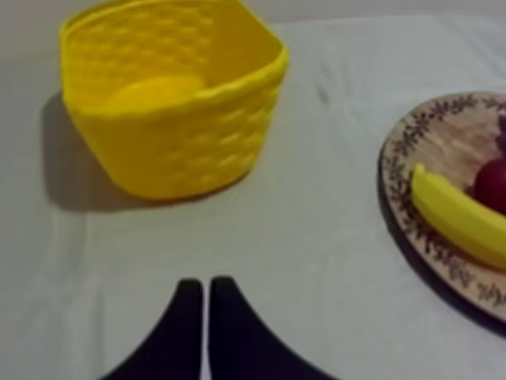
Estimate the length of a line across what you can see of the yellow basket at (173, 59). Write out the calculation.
Real span ~ 17.0 cm
Opposite edges: (69, 108), (282, 78)
Apparent span = sqrt((282 - 69)**2 + (108 - 78)**2) = 215 px
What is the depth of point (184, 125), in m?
0.36
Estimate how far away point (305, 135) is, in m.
0.49
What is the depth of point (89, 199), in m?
0.45
